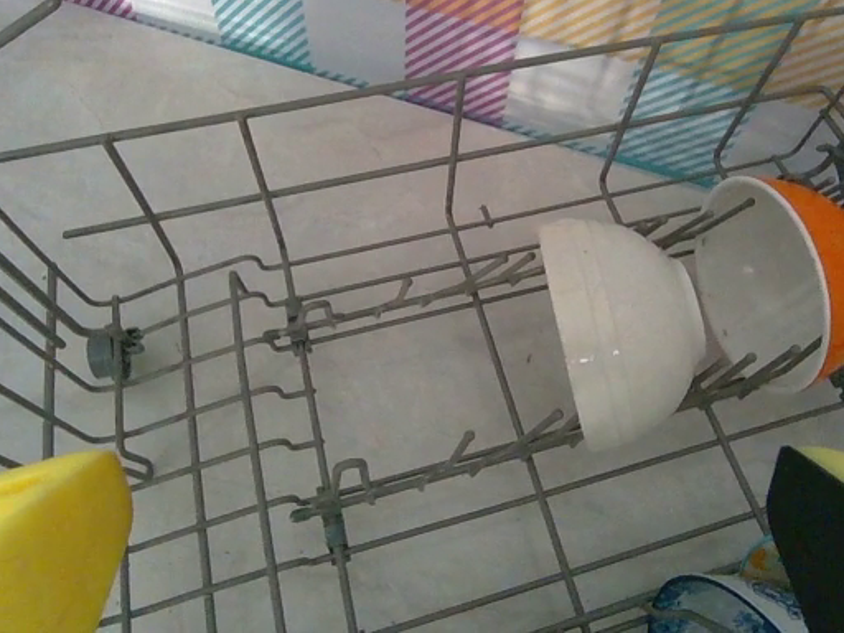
Would the NumPy slice img[:, img.shape[1] // 2:] include the part of the blue-and-white bowl near (729, 609)? yes
Pulling the plain white bowl near (622, 328) toward the side edge of the photo it's farthest from: left or right? left
